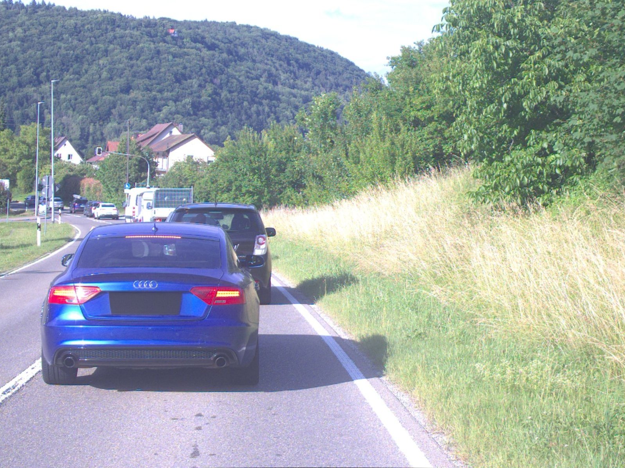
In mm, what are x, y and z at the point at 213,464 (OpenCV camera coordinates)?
(-594, 1375, 8028)

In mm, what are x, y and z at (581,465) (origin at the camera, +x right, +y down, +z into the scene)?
(1469, 1258, 7310)

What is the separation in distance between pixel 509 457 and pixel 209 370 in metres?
3.30

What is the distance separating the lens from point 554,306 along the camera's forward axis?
50.3 ft

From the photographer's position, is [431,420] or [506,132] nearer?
[431,420]

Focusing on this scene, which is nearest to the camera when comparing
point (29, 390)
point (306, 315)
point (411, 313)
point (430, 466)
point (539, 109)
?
point (430, 466)

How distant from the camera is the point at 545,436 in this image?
26.4 ft

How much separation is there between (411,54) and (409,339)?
50.7 metres

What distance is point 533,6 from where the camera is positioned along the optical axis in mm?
28734

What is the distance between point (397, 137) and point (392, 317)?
117ft

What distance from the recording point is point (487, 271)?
1899 centimetres

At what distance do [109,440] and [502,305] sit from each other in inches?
340

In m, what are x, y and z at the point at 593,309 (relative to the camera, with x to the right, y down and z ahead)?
(2.71, 0.72, 12.90)

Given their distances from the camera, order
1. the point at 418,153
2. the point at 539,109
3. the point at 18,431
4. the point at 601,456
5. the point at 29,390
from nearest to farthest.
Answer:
1. the point at 601,456
2. the point at 18,431
3. the point at 29,390
4. the point at 539,109
5. the point at 418,153

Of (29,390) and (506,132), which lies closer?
(29,390)

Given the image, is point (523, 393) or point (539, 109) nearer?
point (523, 393)

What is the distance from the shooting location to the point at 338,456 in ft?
27.4

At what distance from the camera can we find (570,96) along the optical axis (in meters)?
26.8

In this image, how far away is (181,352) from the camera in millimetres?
10282

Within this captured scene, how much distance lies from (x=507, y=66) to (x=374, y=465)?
782 inches

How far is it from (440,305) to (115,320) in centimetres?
772

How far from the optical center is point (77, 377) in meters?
10.8

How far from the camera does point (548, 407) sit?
902 centimetres
